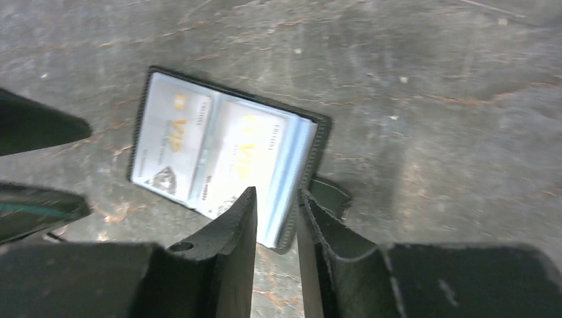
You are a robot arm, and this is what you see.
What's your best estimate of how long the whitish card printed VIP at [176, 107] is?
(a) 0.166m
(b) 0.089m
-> (b)
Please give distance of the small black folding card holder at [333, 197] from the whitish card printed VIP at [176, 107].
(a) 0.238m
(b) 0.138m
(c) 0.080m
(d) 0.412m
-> (b)
